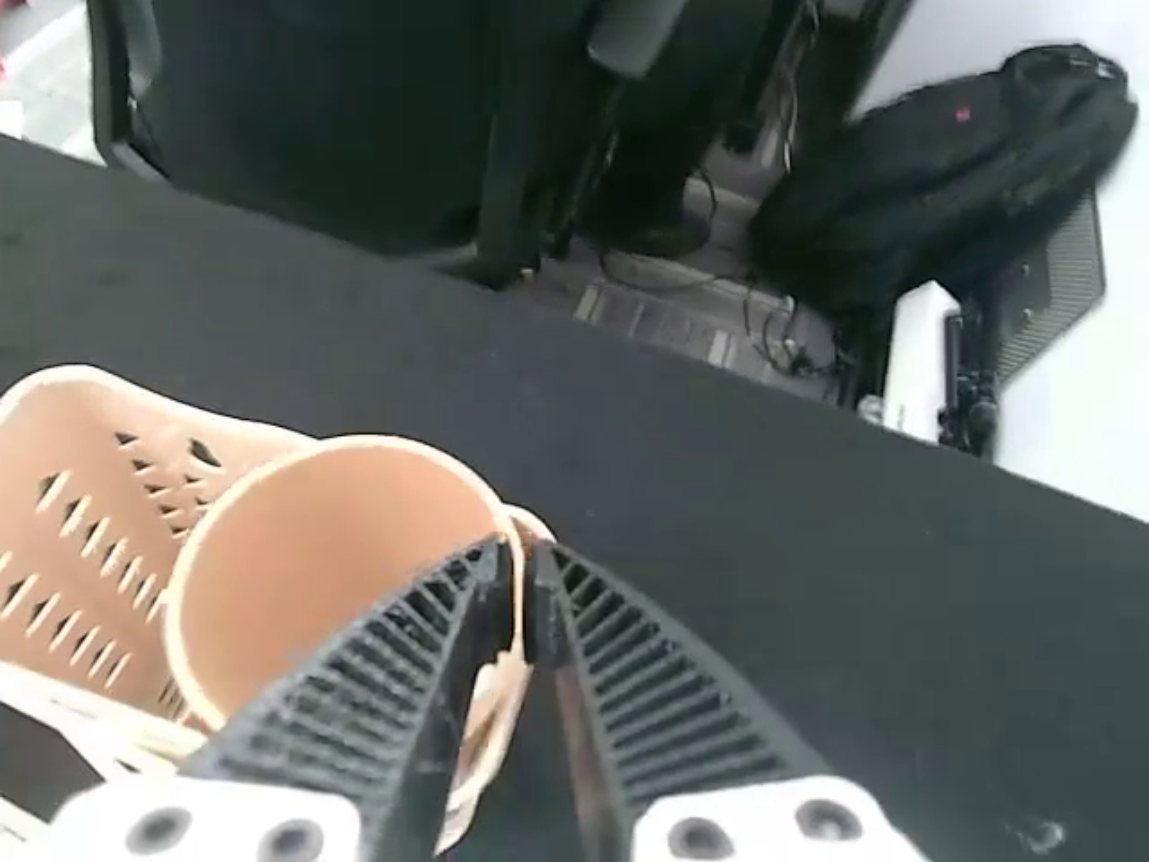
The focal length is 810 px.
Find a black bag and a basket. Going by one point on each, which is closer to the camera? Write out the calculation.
Black bag: pixel (952, 171), depth ~ 107.2 cm
Basket: pixel (72, 521), depth ~ 22.9 cm
Depths: 22.9 < 107.2
Closer to the camera: basket
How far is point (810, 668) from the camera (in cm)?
34.5
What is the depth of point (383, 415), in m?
0.374
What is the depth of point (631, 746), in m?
0.090
